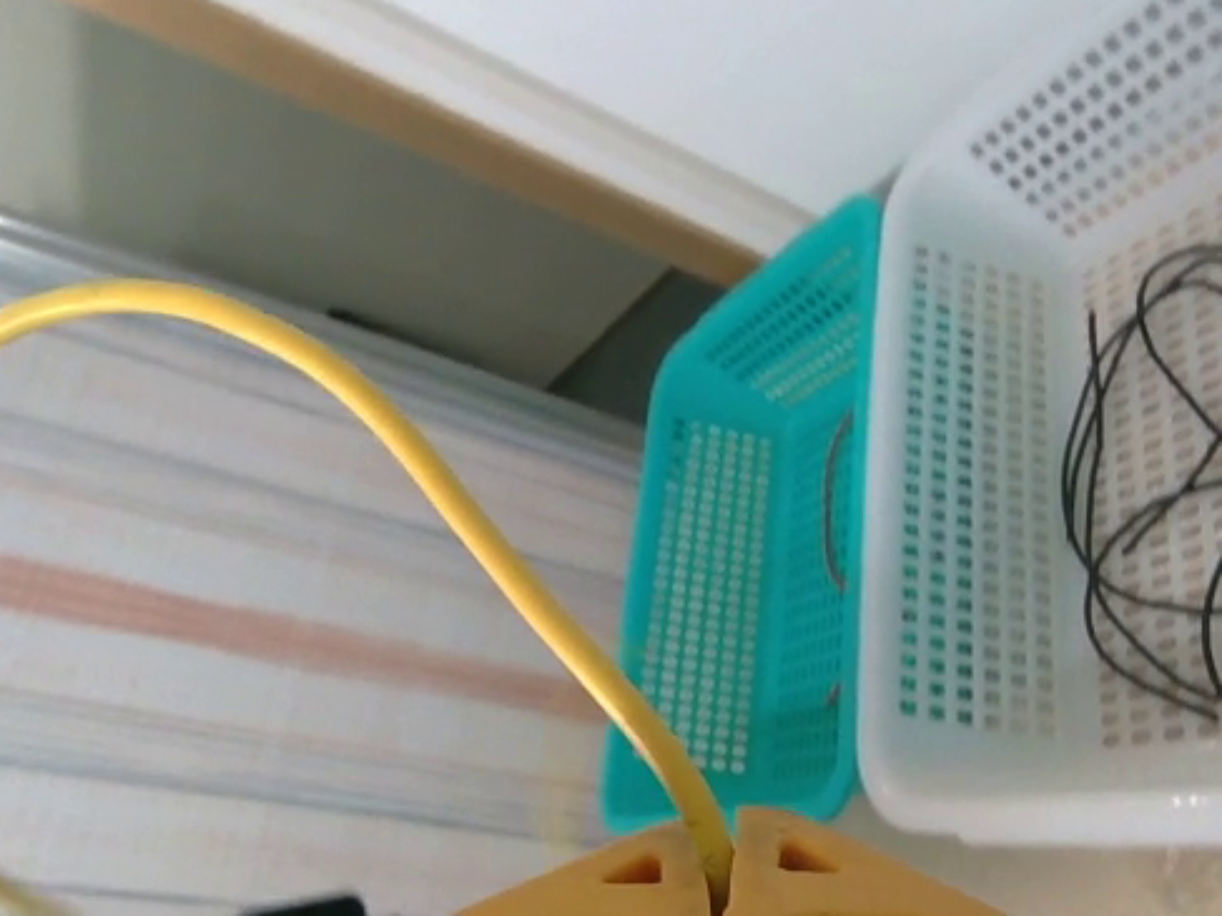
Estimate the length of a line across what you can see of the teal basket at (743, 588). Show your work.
Physical span ~ 35.6 cm
Opposite edges: (733, 814), (758, 272)
Span in the image = sqrt((758 - 733)**2 + (814 - 272)**2) = 543 px
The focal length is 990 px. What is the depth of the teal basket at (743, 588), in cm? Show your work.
Depth = focal length * physical span / span in the image = 990 * 35.6 / 543 = 64.9 cm
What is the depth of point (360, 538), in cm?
82.4
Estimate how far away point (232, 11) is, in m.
0.615
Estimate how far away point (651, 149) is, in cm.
70.9
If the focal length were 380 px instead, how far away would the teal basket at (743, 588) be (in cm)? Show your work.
Depth = focal length * physical span / span in the image = 380 * 35.6 / 543 = 24.9 cm
